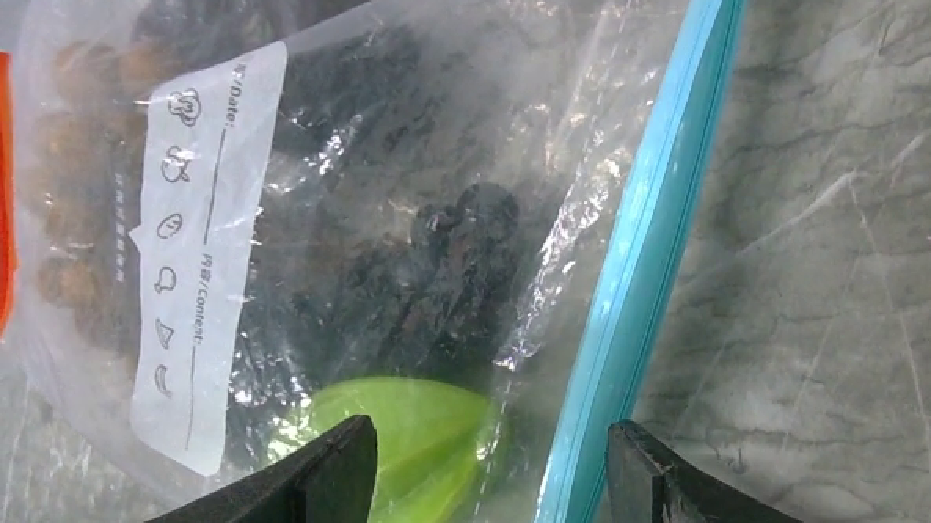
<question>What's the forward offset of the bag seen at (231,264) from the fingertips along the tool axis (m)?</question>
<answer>Moving straight along its axis, the tool tip reaches the level of the bag seen at (231,264) after 0.042 meters.</answer>
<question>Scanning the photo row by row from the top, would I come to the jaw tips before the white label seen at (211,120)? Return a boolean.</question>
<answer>False.</answer>
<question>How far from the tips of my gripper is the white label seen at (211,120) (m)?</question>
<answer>The distance separating the white label from the fingertips is 0.110 meters.</answer>
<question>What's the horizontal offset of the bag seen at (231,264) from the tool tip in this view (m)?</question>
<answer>The TCP must translate sideways to align with the bag seen at (231,264), by 0.074 meters left.</answer>
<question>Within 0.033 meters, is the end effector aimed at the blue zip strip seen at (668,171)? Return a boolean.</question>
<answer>False</answer>
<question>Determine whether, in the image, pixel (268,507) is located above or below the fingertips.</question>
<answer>Pixel (268,507) appears below the fingertips in the image.</answer>
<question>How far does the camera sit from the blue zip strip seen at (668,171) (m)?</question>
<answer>The blue zip strip seen at (668,171) sits 0.139 meters from the camera.</answer>
